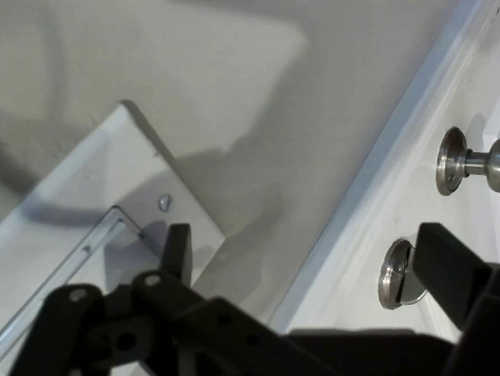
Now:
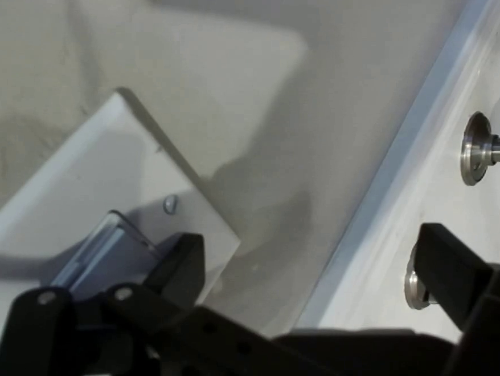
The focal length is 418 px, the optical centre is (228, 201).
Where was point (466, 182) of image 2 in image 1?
[440, 192]
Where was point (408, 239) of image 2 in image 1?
[381, 243]
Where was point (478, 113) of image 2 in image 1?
[454, 128]
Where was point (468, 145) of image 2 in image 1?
[443, 157]
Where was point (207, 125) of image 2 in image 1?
[198, 134]
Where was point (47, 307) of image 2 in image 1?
on the gripper
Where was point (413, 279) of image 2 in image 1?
[386, 281]
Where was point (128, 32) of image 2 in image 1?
[134, 53]
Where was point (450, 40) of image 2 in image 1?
[427, 60]
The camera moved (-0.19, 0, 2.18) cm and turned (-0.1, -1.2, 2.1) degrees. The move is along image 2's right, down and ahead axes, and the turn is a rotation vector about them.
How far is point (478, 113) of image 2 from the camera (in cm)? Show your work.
In image 1: (454, 128)
Lens distortion: small
Without the rotation = (454, 128) rotated by (0.1, 1.2, -2.1) degrees = (463, 118)
Parallax in x = 463 - 478 = -15 px
Pixels from centre = 463 - 228 = 235 px
Depth = (focal length * move right - pixels from centre * move ahead) / parallax = (418 * (-0.19) - 235 * 2.18) / (-15) = (-79.42 - 512.3) / (-15) = -591.72 / (-15) = 39.4 cm
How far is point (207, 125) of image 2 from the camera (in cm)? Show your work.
In image 1: (198, 134)
Lens distortion: small
Without the rotation = (198, 134) rotated by (0.1, 1.2, -2.1) degrees = (204, 134)
Parallax in y = 134 - 125 = 9 px, too small to triangulate
Estimated depth ~ 15.8 cm
